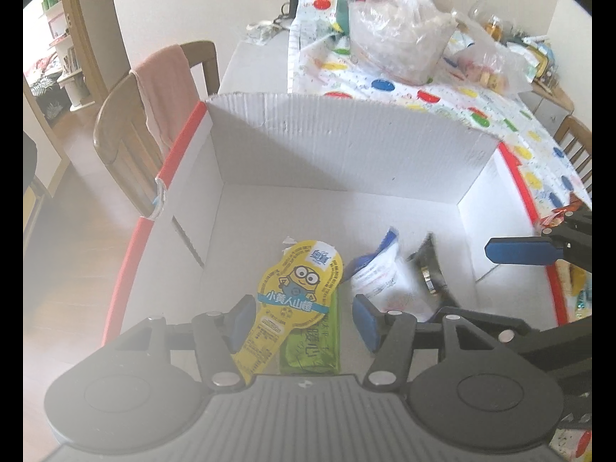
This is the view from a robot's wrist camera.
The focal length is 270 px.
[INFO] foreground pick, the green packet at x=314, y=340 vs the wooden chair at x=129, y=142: the green packet
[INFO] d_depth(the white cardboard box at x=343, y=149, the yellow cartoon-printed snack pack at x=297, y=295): 4cm
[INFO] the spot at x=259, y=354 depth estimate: 17cm
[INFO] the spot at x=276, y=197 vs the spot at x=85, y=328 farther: the spot at x=85, y=328
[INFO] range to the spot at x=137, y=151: 46cm
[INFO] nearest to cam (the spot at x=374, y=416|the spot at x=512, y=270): the spot at x=374, y=416
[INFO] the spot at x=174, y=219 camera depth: 17cm
